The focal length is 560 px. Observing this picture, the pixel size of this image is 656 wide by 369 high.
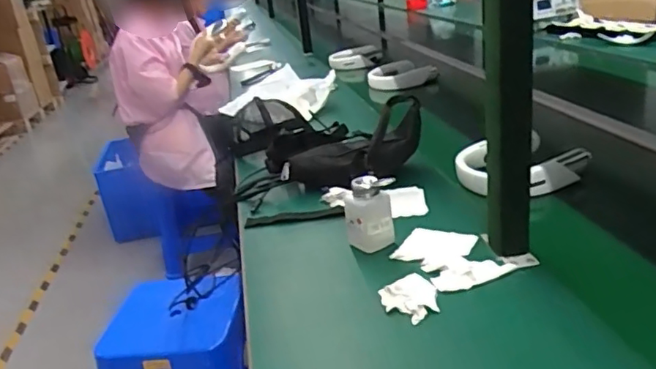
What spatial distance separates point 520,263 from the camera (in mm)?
743

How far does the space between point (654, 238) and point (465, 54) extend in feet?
4.253

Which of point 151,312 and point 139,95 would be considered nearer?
point 151,312

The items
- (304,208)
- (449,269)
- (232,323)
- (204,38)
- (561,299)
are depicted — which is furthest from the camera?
(204,38)

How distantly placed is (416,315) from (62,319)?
2027mm

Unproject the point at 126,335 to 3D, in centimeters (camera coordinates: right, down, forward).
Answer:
(-42.6, 31.9, 118.5)

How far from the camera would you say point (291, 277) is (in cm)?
81.5

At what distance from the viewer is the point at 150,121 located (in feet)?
7.212

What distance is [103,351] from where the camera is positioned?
1149mm

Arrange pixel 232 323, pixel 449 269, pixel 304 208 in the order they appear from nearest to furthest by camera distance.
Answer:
pixel 449 269, pixel 304 208, pixel 232 323

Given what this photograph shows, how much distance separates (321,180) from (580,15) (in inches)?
74.78

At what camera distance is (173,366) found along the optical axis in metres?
1.152

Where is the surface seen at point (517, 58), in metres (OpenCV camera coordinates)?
(0.231, -0.154, 0.687)

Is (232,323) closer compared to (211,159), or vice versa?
(232,323)

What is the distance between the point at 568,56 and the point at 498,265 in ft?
6.661

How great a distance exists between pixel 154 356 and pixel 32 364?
114.9cm

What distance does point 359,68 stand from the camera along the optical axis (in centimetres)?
221.6

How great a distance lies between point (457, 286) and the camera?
70.7cm

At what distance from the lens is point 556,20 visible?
252.0 centimetres

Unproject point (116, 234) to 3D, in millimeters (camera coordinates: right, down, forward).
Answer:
(-1035, 245, 2744)

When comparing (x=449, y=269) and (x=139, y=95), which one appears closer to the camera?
(x=449, y=269)

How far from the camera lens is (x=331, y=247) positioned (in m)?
0.854

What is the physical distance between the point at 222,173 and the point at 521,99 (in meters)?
1.493
